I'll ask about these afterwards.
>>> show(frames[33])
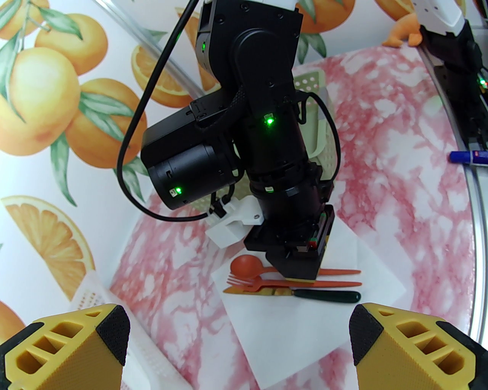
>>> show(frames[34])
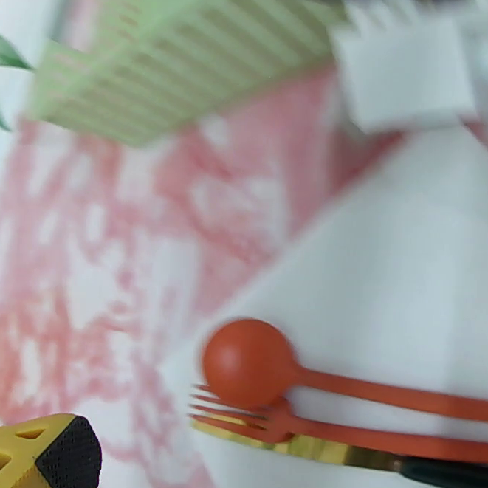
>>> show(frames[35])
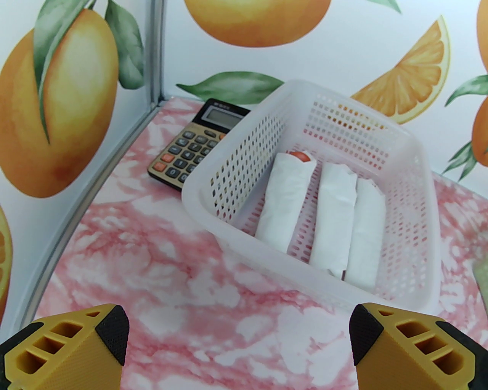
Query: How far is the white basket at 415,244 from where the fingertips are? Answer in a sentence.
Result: The white basket at 415,244 is 26.2 cm away.
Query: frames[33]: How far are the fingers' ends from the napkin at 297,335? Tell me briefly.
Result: 21.5 cm in a straight line.
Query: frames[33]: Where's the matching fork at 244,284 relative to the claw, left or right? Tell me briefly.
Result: Right.
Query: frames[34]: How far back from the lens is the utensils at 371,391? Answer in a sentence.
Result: It's roughly 18.7 cm from the lens.
